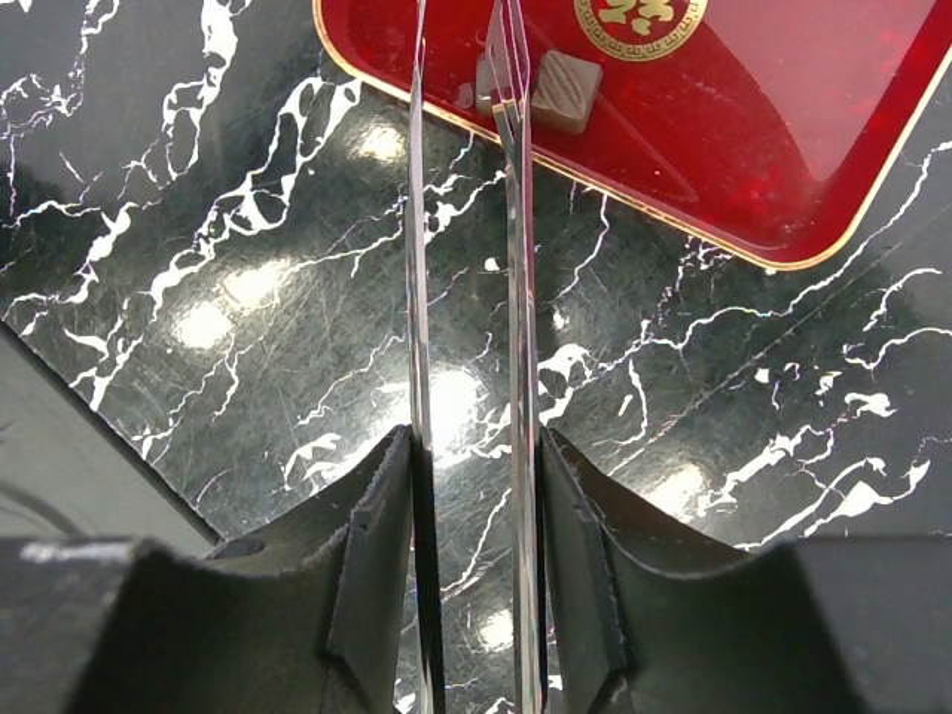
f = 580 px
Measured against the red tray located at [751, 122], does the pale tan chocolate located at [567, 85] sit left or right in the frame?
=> left
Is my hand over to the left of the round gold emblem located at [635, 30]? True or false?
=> True.
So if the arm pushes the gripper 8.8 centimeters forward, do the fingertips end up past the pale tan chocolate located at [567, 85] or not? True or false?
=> False.
